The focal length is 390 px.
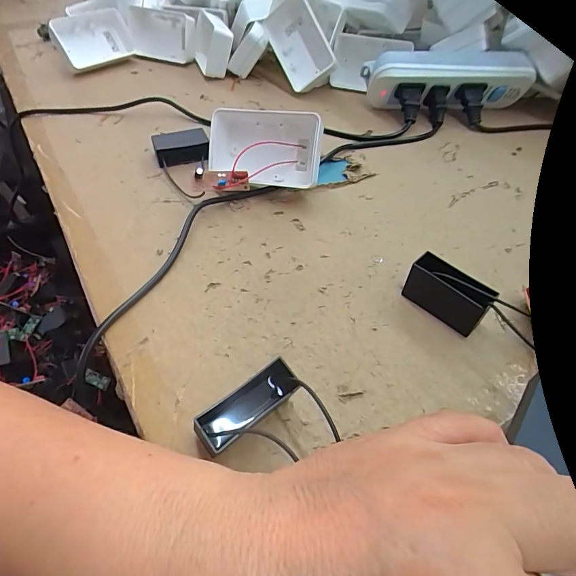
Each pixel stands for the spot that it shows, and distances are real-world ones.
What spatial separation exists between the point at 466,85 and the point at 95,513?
0.47 m

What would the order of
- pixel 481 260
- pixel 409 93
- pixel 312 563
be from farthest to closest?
pixel 409 93 → pixel 481 260 → pixel 312 563

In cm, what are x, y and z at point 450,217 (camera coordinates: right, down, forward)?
(13.1, -5.7, 31.3)

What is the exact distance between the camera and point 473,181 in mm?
350

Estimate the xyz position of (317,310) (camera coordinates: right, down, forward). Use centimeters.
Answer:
(1.9, 1.5, 24.7)

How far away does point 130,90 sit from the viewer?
51.0 centimetres

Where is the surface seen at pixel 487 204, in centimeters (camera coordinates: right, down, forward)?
(16.9, -7.1, 32.9)

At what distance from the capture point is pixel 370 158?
37.3 centimetres

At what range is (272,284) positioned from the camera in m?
0.26

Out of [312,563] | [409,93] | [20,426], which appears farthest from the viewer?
[409,93]

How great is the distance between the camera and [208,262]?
0.27 m

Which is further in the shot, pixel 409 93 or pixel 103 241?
pixel 409 93

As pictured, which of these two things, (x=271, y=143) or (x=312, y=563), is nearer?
(x=312, y=563)

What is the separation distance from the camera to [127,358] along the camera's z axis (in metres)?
0.22

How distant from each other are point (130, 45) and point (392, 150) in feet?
1.29

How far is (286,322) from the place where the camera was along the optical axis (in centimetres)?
24.0

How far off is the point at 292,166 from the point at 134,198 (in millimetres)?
135

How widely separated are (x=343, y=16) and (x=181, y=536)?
0.51 meters

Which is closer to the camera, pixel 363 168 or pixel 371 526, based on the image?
pixel 371 526

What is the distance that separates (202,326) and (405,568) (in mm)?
175

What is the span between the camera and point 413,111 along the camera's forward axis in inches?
15.93

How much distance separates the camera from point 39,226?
74.0cm

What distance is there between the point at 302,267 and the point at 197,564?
0.20 m
